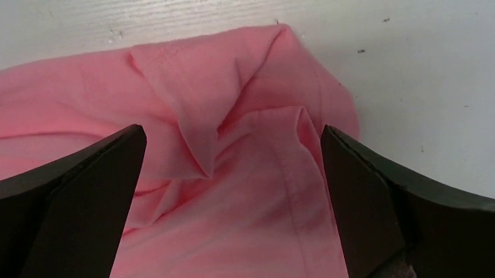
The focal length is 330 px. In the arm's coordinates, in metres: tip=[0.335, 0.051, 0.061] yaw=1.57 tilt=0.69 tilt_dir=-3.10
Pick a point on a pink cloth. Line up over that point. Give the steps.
Pink cloth: at (230, 218)
Going straight down, the gripper lands at: (238, 109)
Gap right in the picture ≈ -0.004 m
Gap up in the picture ≈ -0.071 m
Picture right, in the arm's axes = (cos(yaw), sin(yaw)) = (cos(1.57), sin(1.57)) = (0.001, 1.000)
Picture up, in the arm's axes = (-sin(yaw), cos(yaw)) = (-1.000, 0.001)
Move = gap right × picture right + gap up × picture up = -0.004 × (0.001, 1.000) + (-0.071) × (-1.000, 0.001) = (0.071, -0.004) m
New position = tip + move = (0.335, 0.051) + (0.071, -0.004) = (0.406, 0.047) m
Distance to move = √(0.071² + (-0.004)²) = 0.071 m
Lined up before moving (within 0.02 m)? 0.071 ≥ 0.02, so no
